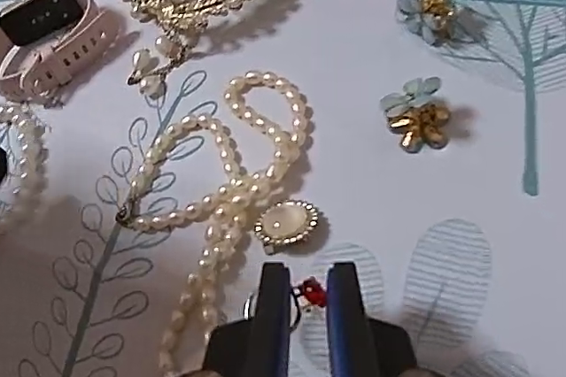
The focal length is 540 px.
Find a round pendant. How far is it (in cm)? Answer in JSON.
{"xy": [286, 224], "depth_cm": 16.2}
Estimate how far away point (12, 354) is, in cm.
15.6
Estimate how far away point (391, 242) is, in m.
0.155
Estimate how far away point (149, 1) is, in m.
0.236
